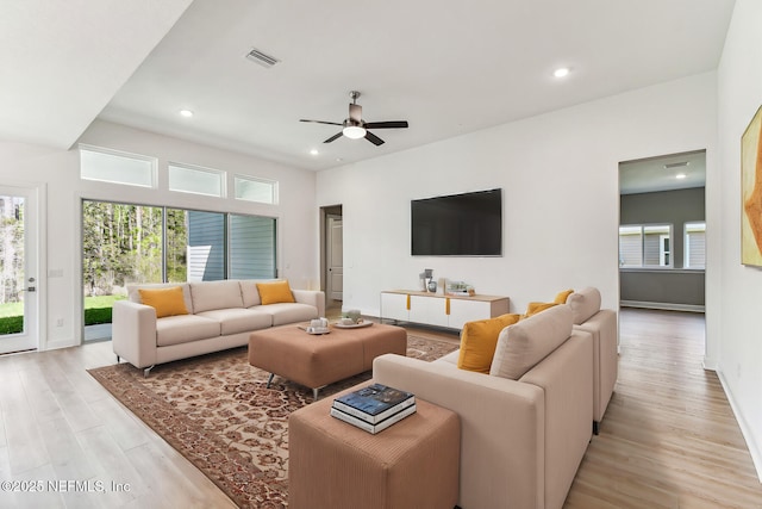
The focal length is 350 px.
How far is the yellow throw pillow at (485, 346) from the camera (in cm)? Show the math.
Endpoints: (508, 313), (474, 372)
Physical size ≈ 32.1 cm
Apparent size = √((508 - 474)² + (372 - 313)²) = 68 px
Distance from the camera = focal length · physical size / apparent size = 350 · 32.1 / 68 = 165.2 cm
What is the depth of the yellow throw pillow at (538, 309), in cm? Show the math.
Endpoints: (524, 316), (557, 303)
Physical size ≈ 24.3 cm
Apparent size = √((557 - 524)² + (316 - 303)²) = 35 px
Distance from the camera = focal length · physical size / apparent size = 350 · 24.3 / 35 = 243.0 cm
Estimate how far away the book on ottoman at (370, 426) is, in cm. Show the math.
Endpoints: (330, 414), (416, 411)
Physical size ≈ 33.0 cm
Apparent size = √((416 - 330)² + (414 - 411)²) = 86 px
Distance from the camera = focal length · physical size / apparent size = 350 · 33.0 / 86 = 134.3 cm
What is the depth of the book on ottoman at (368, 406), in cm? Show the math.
Endpoints: (332, 406), (415, 397)
Physical size ≈ 33.2 cm
Apparent size = √((415 - 332)² + (406 - 397)²) = 83 px
Distance from the camera = focal length · physical size / apparent size = 350 · 33.2 / 83 = 140.0 cm
